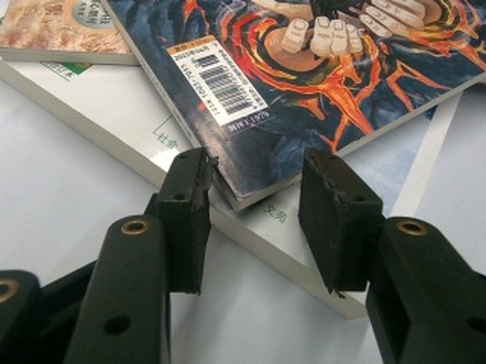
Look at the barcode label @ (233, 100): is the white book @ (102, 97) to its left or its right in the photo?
left

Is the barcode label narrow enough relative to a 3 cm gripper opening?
yep

